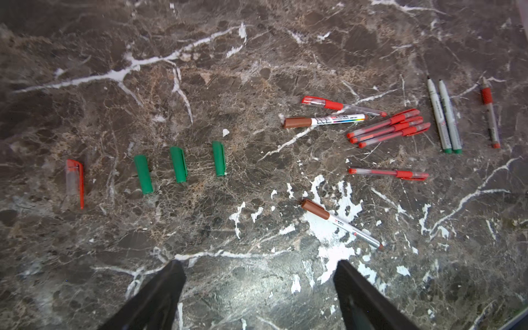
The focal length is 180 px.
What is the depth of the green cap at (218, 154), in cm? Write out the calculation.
Real span ≈ 4.2 cm
Edge pixels: (217, 141), (221, 175)
Span in pixels = √((221 − 217)² + (175 − 141)²) = 34 px
Distance = focal length × real span / span in pixels = 180 × 4.2 / 34 = 22.2 cm
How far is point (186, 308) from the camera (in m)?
0.219
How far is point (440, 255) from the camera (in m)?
0.312
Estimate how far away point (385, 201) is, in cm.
29.7
